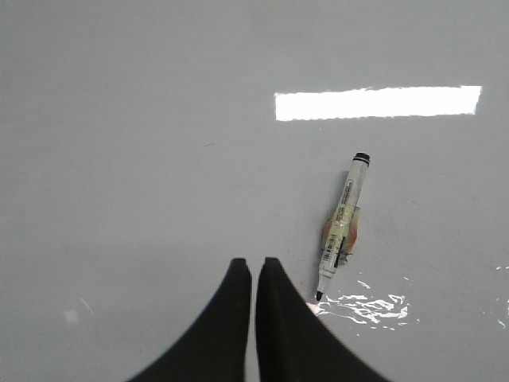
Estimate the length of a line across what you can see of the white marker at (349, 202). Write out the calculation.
True span ≈ 12.0 cm
Endpoints: (329, 279), (363, 153)
Span in the image = √((363 − 329)² + (279 − 153)²) = 131 px
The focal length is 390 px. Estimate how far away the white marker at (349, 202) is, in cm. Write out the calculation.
Distance from the camera = focal length × true span / span in the image = 390 × 12.0 / 131 = 35.7 cm
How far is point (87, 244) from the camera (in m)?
0.37
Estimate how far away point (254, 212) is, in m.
0.37
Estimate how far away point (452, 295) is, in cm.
35.4
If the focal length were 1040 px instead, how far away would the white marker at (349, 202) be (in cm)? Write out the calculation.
Distance from the camera = focal length × true span / span in the image = 1040 × 12.0 / 131 = 95.3 cm
